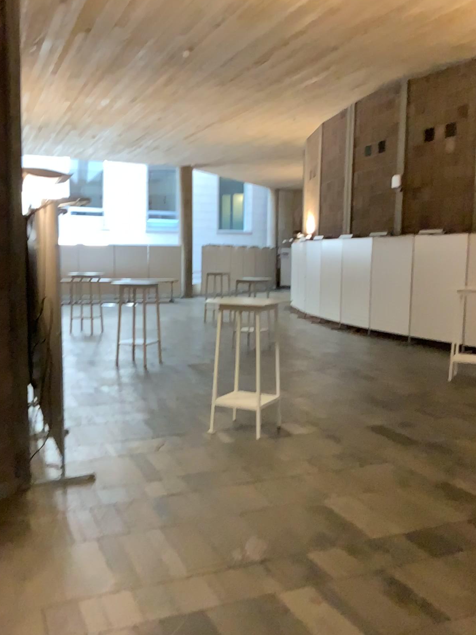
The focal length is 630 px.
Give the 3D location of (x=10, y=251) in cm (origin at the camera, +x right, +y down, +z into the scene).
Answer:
(-147, -43, 409)

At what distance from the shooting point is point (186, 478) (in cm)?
442

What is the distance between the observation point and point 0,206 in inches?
157

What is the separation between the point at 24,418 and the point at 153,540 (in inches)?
56.6

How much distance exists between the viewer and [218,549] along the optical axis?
3355mm

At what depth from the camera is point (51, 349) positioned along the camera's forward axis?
4527 mm

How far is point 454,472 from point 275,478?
4.28 ft

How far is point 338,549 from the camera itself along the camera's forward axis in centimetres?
337

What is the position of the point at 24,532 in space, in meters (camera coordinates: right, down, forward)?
(-1.19, 1.20, 3.55)

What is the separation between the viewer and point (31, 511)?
3.84m

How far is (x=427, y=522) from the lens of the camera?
3.71m

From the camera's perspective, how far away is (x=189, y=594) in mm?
2917

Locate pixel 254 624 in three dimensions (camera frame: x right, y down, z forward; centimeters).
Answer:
(7, 130, 268)

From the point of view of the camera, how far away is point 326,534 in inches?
139

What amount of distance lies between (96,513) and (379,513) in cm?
171
